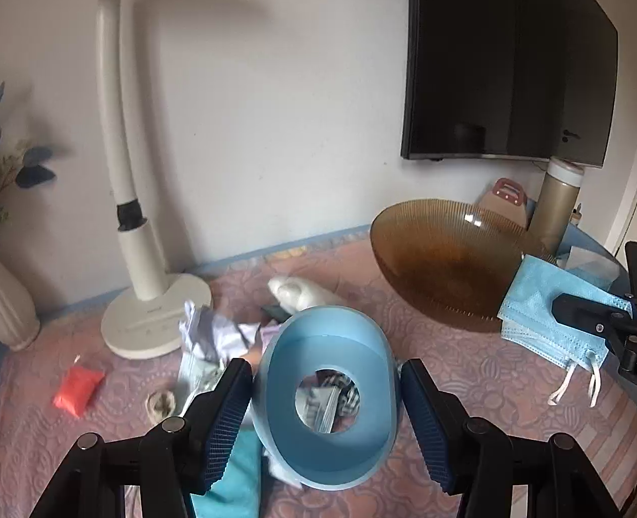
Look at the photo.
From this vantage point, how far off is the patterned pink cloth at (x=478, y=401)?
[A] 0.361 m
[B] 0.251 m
B
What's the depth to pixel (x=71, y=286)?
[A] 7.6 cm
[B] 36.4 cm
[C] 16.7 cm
B
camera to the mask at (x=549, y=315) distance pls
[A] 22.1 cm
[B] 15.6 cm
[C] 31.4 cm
B
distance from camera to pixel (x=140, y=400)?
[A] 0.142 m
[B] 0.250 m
B
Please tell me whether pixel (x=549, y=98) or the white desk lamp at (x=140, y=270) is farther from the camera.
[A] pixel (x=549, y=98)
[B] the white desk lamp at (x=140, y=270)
A
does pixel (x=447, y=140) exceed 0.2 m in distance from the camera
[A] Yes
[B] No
A
